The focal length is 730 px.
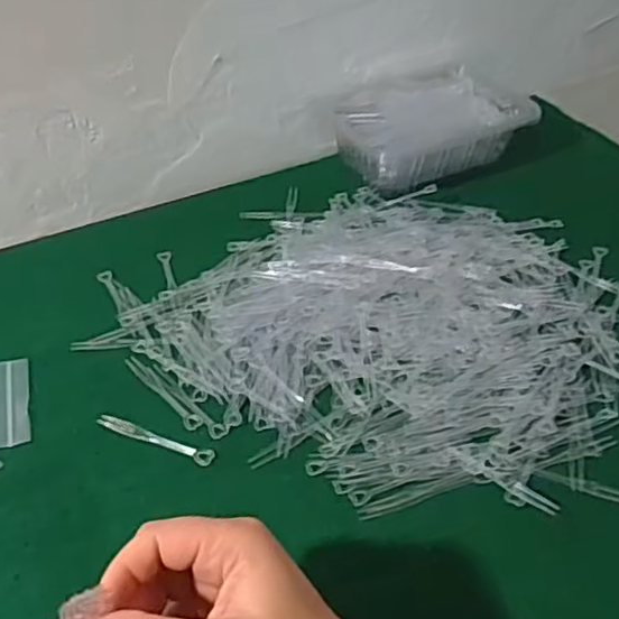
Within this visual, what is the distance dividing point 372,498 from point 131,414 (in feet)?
0.565

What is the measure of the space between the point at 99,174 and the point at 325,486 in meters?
0.364

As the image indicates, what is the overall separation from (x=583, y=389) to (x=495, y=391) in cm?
6.1

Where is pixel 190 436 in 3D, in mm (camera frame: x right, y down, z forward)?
(-78, 84, 473)

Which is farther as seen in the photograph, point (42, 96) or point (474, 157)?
point (474, 157)

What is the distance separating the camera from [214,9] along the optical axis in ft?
2.027

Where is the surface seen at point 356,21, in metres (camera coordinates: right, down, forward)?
(0.042, -0.261, 0.691)

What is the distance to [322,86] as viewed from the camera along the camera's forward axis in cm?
70.8

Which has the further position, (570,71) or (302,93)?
(570,71)

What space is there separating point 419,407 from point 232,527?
0.215 meters

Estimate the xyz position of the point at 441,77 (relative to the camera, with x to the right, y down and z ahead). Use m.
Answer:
(0.125, -0.220, 0.727)

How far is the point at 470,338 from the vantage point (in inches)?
20.88

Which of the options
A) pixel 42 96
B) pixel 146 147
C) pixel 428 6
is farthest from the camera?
pixel 428 6

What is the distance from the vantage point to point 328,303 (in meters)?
0.548

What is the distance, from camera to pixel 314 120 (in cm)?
72.1

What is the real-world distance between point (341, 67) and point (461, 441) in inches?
15.75

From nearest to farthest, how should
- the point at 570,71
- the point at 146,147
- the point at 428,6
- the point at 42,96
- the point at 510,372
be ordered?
the point at 510,372, the point at 42,96, the point at 146,147, the point at 428,6, the point at 570,71

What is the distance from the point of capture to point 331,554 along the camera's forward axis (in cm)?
40.6

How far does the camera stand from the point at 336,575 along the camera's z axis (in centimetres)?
39.6

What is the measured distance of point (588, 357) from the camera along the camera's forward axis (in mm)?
525

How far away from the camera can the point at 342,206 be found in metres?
0.661

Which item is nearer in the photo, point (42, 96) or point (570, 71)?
point (42, 96)

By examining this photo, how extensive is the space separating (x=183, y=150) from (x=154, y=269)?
13.0 cm
